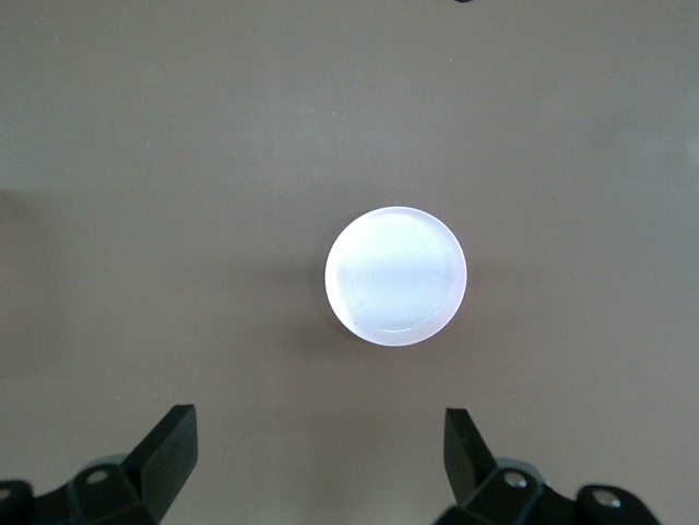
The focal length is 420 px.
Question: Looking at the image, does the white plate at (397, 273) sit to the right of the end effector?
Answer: Yes.

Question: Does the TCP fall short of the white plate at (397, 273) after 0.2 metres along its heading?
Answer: Yes.

